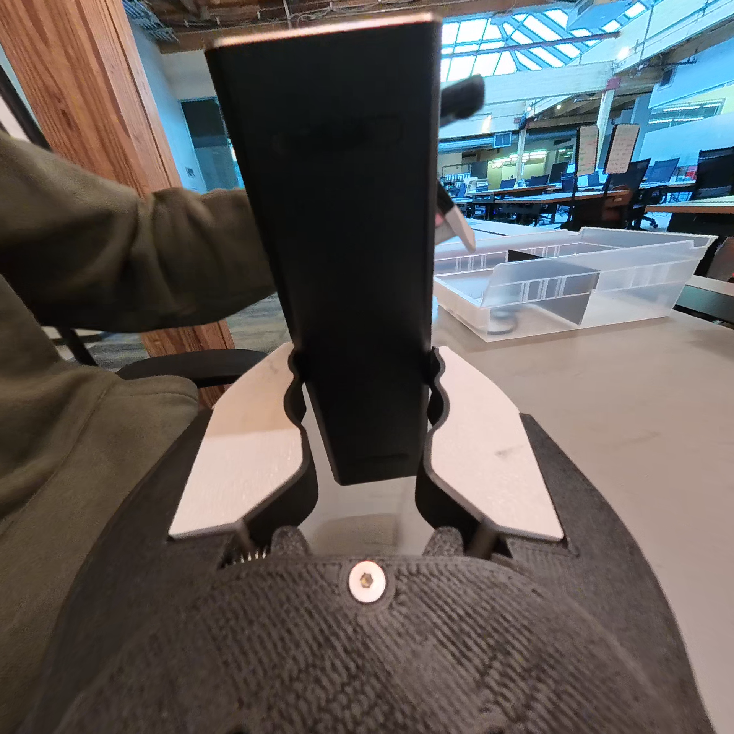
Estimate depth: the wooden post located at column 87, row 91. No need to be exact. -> ~0.6 m
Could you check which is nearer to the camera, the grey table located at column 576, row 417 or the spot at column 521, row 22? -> The grey table located at column 576, row 417
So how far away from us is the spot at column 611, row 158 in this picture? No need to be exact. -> ~2.4 m
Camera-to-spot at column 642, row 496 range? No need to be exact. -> ~0.2 m
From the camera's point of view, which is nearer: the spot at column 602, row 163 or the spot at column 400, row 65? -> The spot at column 400, row 65
